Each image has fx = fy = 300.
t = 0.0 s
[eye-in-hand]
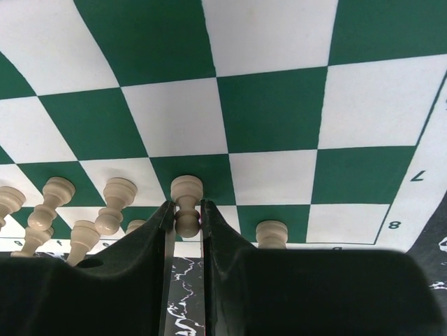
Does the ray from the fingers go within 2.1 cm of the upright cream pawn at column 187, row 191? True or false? true
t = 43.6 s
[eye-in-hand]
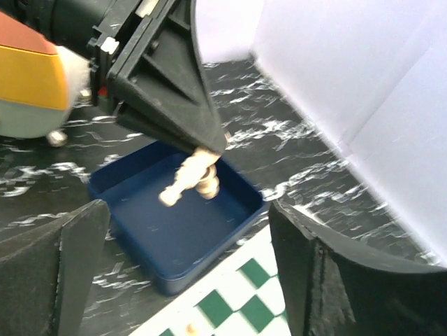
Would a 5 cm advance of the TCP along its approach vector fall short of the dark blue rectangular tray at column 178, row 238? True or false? true
